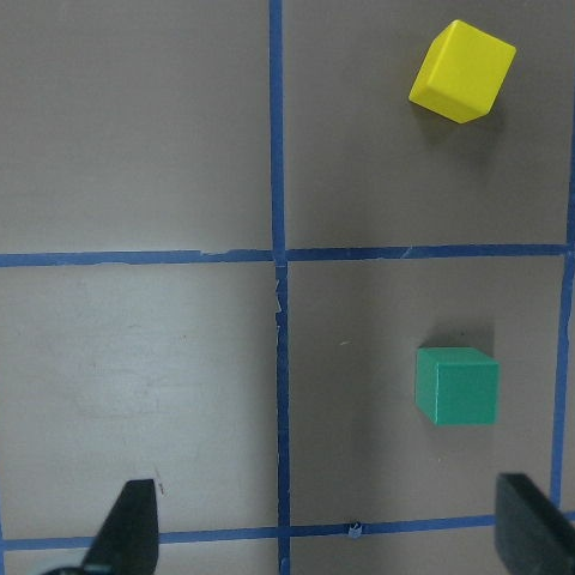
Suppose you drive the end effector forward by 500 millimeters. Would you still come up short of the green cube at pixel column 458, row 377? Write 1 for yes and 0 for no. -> 0
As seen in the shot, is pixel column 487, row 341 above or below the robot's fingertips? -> above
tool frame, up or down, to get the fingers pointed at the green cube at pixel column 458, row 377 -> down
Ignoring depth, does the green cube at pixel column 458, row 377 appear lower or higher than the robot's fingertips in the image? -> higher
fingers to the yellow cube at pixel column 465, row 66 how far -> about 332 millimeters
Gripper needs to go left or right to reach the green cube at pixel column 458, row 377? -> right
